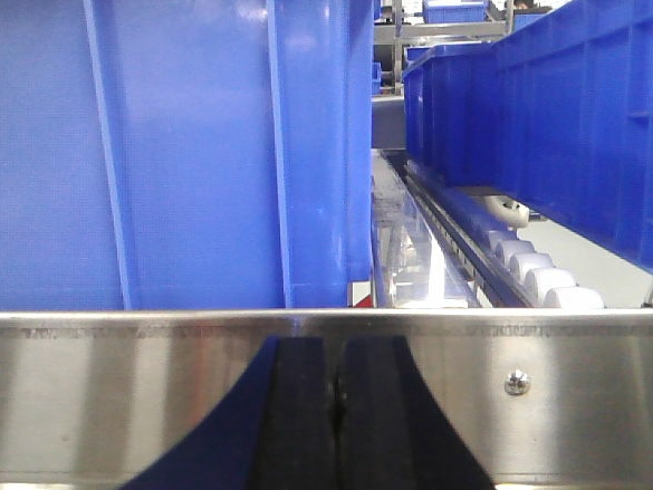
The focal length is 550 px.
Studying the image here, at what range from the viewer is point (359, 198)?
0.800ft

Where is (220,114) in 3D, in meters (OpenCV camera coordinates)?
(-0.042, -0.052, 0.219)

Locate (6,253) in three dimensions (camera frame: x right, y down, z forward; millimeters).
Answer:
(-139, 4, 242)

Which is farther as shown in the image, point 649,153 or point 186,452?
point 649,153

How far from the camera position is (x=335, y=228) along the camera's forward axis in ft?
0.79

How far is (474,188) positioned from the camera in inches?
25.52

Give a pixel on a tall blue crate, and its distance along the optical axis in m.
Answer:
(161, 141), 0.223 m

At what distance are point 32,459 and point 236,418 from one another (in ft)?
0.63

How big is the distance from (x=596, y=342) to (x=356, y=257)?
0.332 ft

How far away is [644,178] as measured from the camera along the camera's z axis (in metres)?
0.32

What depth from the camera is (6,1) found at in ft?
0.69

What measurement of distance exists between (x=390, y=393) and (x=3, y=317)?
186 mm

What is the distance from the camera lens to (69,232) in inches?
9.32

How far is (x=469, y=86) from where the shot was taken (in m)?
0.63

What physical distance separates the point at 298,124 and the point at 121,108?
0.07 m

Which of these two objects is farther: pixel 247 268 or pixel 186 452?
pixel 247 268

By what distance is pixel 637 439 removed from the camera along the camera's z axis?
21.8cm

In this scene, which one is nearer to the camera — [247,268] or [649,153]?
[247,268]
